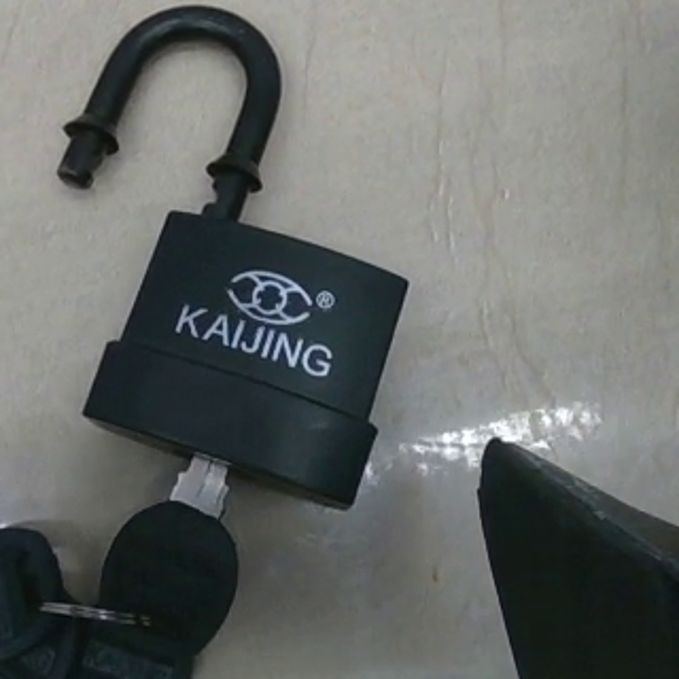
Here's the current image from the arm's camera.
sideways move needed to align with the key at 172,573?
left by 0.5 inches
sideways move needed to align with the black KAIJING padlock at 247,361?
right by 0.1 inches
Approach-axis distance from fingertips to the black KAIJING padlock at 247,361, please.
roughly 0.8 inches
